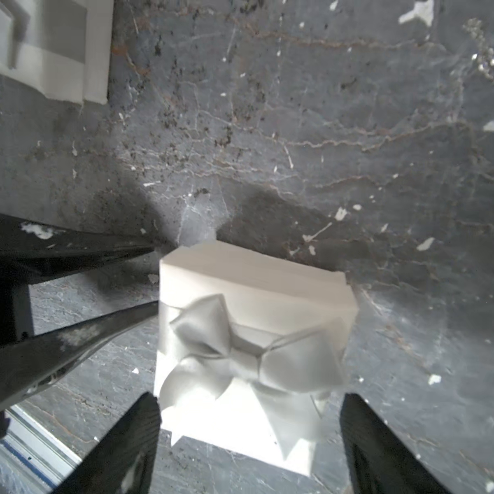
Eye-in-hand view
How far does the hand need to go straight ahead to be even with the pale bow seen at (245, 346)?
Around 0.014 m forward.
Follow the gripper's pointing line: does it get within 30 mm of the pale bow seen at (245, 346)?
Yes
